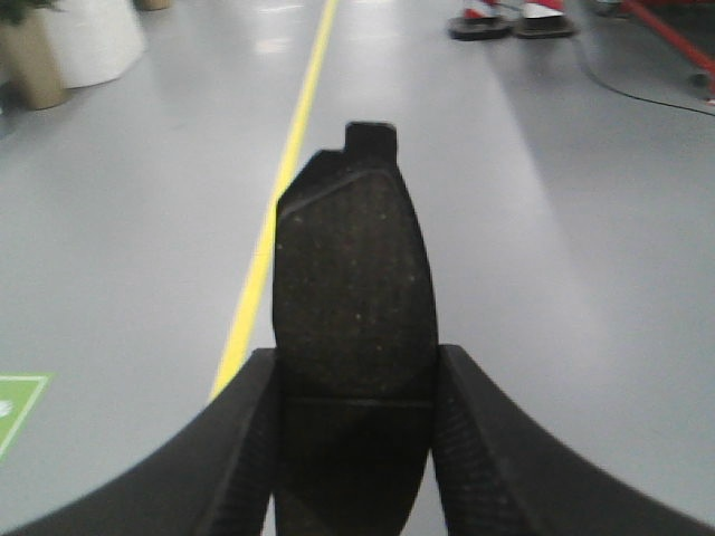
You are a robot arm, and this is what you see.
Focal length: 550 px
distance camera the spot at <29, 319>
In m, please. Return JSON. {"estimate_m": 1.673}
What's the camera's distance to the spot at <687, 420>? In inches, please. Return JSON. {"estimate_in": 49.6}
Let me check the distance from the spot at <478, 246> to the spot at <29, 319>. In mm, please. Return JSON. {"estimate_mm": 1406}
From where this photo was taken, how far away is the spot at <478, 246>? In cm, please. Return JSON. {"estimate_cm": 181.3}
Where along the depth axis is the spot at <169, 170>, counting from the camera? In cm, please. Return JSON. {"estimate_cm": 236.9}
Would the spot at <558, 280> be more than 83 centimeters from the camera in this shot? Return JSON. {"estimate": true}
